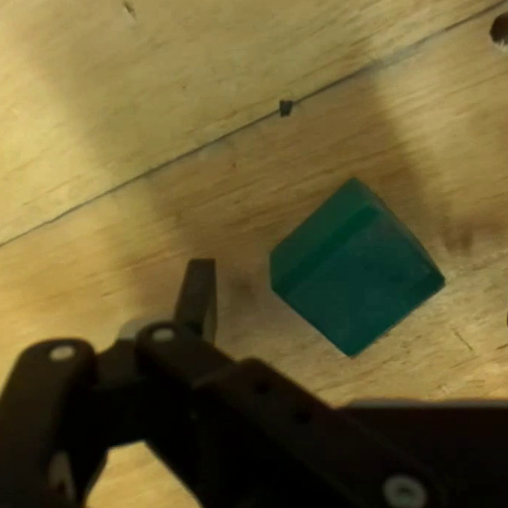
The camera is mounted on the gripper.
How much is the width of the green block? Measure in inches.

1.6

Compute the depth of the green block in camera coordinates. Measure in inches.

6.1

